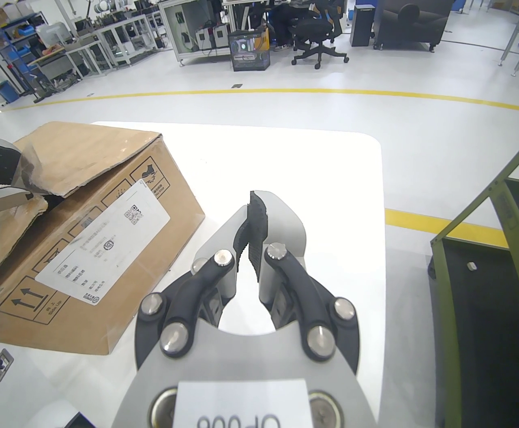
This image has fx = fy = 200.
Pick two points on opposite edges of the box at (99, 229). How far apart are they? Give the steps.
Actual size ~ 27.7 cm
Opposite edges: (85, 353), (112, 128)
Size in the image = sqrt((112 - 85)**2 + (353 - 128)**2) = 227 px
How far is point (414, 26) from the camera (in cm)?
213.6
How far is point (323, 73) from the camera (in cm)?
216.6
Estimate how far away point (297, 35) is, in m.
2.254
